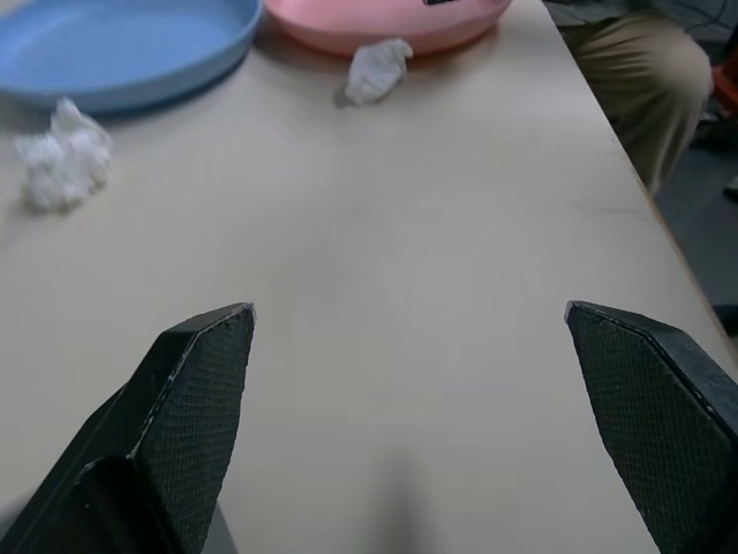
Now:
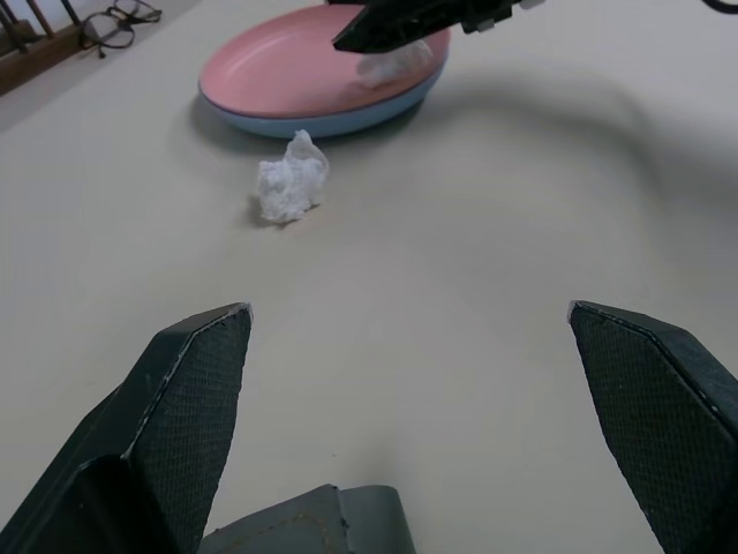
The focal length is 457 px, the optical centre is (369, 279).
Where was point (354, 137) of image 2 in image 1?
[142, 107]
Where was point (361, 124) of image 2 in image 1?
[145, 90]
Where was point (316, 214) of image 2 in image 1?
[104, 195]
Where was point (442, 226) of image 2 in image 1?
[241, 184]
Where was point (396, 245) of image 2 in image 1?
[193, 210]
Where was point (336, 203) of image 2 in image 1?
[125, 178]
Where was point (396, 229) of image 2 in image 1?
[192, 194]
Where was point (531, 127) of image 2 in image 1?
[325, 77]
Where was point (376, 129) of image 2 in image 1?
[166, 96]
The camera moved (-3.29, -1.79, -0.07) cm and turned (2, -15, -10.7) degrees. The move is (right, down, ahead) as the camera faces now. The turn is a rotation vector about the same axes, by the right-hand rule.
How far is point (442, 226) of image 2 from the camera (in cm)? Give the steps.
In image 1: (241, 184)
Lens distortion: small
Without the rotation = (241, 184) rotated by (-2, 15, 10.7) degrees = (381, 193)
Disparity in x = 381 - 442 = -61 px
Pixels from centre = 381 - 369 = 12 px
Depth = (focal length * move right - pixels from centre * move ahead) / disparity = (457 * (-3.29) - 12 * (-0.07)) / (-61) = (-1503.53 - (-0.84)) / (-61) = -1502.69 / (-61) = 24.6 cm
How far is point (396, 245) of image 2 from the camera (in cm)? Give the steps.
In image 1: (193, 210)
Lens distortion: small
Without the rotation = (193, 210) rotated by (-2, 15, 10.7) degrees = (333, 211)
Disparity in x = 333 - 396 = -63 px
Pixels from centre = 333 - 369 = -36 px
Depth = (focal length * move right - pixels from centre * move ahead) / disparity = (457 * (-3.29) - (-36) * (-0.07)) / (-63) = (-1503.53 - 2.52) / (-63) = -1506.05 / (-63) = 23.9 cm
